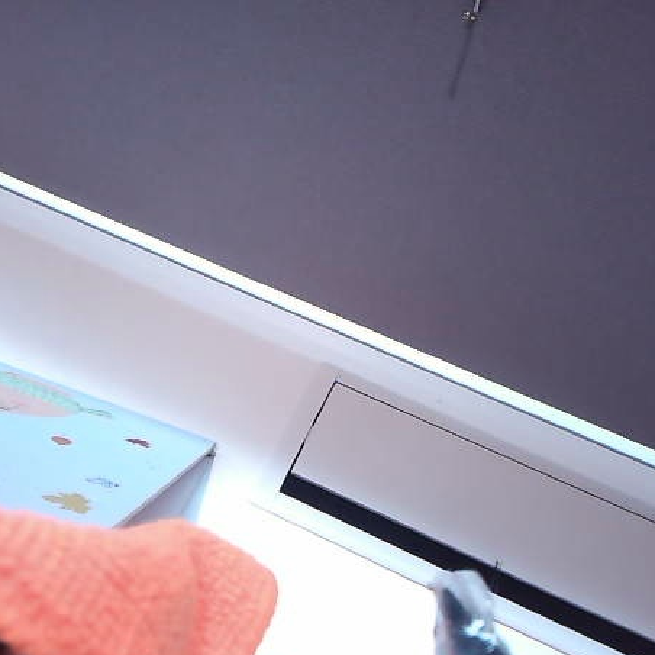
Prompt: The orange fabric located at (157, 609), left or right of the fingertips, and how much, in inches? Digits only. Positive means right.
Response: -0.6

